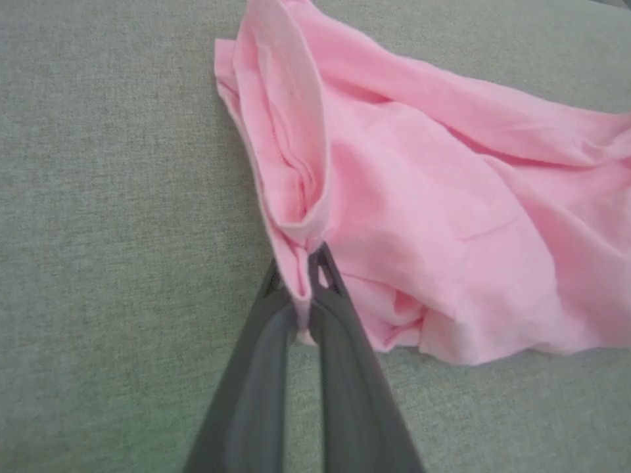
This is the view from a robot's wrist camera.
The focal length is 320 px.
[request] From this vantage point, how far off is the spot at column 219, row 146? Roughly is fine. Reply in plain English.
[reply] From the look of it, the spot at column 219, row 146 is 6 inches from the camera.
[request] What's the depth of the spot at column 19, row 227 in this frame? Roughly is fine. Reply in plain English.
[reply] The estimated depth of the spot at column 19, row 227 from the camera is 4 inches.
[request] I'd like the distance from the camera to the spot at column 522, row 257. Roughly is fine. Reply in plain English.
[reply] From the lens, the spot at column 522, row 257 is about 6 inches away.
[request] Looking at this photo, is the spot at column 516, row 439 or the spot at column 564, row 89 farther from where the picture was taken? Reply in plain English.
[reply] Comparing the spot at column 564, row 89 and the spot at column 516, row 439, the more distant object is the spot at column 564, row 89.
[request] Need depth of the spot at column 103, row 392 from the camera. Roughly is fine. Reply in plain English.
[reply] The spot at column 103, row 392 sits 4 inches from the camera.
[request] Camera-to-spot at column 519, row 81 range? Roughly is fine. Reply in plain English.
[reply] The spot at column 519, row 81 has a depth from the camera of 9 inches.
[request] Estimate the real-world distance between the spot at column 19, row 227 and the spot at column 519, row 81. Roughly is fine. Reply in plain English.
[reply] The segment joining the spot at column 19, row 227 and the spot at column 519, row 81 has a length of 11 inches.
